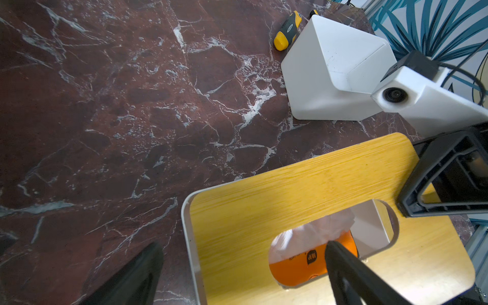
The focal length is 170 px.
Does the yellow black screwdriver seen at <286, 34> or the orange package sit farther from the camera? The yellow black screwdriver
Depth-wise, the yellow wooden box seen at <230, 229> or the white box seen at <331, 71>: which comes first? The yellow wooden box
